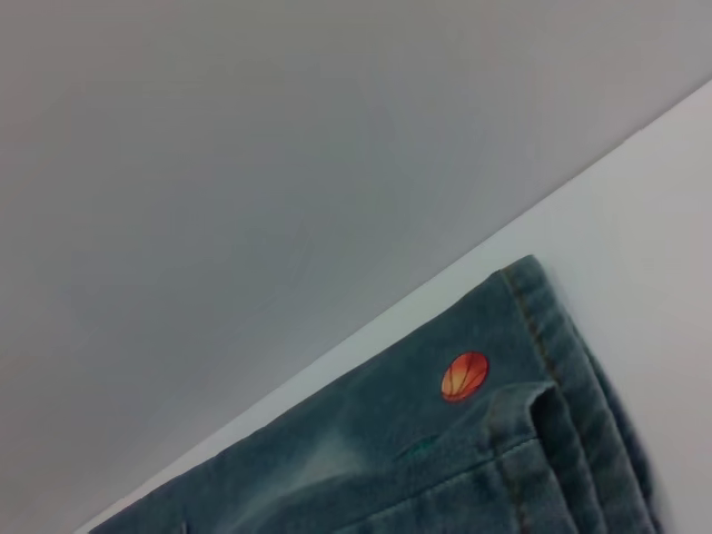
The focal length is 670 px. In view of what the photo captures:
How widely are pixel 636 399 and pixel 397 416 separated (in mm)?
124

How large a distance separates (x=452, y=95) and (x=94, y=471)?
385 millimetres

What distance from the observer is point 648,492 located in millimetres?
210

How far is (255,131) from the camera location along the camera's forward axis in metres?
0.352

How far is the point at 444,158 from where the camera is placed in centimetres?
36.5

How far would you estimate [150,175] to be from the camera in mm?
365

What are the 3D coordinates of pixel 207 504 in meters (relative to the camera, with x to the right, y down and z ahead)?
(-0.093, 0.140, 0.405)

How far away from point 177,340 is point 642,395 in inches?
11.64

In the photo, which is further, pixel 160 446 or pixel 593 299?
pixel 160 446

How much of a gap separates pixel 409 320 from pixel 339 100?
0.131 m

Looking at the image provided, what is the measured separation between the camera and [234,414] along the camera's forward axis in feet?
1.562

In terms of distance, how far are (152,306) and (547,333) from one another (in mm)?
248

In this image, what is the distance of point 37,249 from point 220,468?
0.555 ft

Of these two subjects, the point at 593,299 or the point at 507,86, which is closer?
the point at 593,299

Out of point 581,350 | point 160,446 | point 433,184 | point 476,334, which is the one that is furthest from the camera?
point 160,446

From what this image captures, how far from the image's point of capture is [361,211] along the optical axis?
0.383 metres

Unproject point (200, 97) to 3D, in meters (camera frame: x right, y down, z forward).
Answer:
(-0.082, -0.086, 0.340)

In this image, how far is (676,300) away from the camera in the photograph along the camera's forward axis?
0.843ft

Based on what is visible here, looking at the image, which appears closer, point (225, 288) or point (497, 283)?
point (497, 283)

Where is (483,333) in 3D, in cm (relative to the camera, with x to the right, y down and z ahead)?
(5.7, 3.0, 32.3)

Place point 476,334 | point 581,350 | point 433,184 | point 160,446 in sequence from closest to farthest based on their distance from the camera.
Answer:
point 581,350 → point 476,334 → point 433,184 → point 160,446

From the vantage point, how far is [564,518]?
0.217m

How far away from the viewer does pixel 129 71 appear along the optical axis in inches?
13.03
